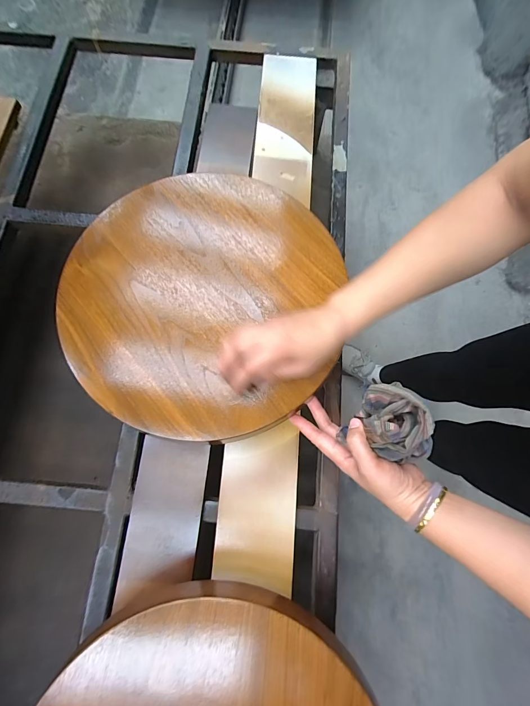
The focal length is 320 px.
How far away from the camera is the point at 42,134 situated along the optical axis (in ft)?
2.21

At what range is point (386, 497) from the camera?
14.75 inches

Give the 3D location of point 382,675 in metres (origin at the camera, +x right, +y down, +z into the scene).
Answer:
(0.352, 0.967, 0.966)

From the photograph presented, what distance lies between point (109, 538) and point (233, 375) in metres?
0.32

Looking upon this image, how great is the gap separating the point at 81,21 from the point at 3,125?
1516 mm

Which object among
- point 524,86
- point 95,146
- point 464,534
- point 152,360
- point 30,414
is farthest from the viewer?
point 524,86

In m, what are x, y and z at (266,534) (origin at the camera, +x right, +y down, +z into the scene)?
(0.002, 0.264, 0.469)

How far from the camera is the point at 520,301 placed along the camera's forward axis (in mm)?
1252

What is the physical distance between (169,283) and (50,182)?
2.309 feet

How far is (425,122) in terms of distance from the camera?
1.54 m

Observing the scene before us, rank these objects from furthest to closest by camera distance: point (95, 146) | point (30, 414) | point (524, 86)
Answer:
point (524, 86) → point (95, 146) → point (30, 414)

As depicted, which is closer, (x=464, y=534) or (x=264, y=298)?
(x=464, y=534)

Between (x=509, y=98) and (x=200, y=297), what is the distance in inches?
75.18

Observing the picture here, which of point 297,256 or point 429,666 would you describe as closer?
point 297,256

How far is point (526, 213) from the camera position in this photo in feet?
1.03

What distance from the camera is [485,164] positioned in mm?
1406

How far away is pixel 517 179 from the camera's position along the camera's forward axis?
313 mm

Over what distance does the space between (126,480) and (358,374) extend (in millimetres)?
847

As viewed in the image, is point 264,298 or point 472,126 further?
point 472,126

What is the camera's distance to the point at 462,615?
103.7 centimetres

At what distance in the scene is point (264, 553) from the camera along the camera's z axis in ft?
1.51

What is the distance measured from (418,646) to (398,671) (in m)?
0.10

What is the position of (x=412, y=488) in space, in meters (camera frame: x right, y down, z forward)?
(0.168, 0.155, 0.368)
